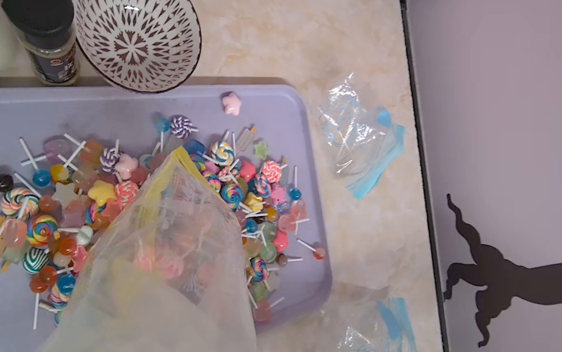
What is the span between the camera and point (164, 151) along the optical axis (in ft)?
1.162

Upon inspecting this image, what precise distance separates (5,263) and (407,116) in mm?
575

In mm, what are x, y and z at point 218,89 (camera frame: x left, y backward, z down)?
(75, -399, -93)

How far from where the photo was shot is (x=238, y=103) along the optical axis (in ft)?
1.333

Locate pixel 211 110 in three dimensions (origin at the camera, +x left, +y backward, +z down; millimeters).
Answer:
(83, -395, -71)

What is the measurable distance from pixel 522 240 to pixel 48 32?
2.187ft

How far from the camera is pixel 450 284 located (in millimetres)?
661

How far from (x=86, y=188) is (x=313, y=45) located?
0.347 meters

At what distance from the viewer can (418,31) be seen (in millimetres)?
700

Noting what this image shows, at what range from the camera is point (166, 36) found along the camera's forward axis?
0.353 meters

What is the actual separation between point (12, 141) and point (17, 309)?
0.451ft

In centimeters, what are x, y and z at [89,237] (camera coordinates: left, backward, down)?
(18.0, -29.7, 5.4)

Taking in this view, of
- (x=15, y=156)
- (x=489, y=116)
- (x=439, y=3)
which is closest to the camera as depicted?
(x=15, y=156)

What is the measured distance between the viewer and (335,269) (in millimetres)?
474

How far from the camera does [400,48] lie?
0.607 m

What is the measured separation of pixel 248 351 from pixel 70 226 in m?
0.269

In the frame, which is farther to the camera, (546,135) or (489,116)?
(489,116)

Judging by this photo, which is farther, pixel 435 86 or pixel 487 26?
pixel 435 86

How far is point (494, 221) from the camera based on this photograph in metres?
0.606

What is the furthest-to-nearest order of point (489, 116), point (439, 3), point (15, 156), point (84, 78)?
point (439, 3) > point (489, 116) > point (84, 78) > point (15, 156)

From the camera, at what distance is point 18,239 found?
0.267m

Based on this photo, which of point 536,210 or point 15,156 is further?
point 536,210

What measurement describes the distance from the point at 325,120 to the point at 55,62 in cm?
32.3
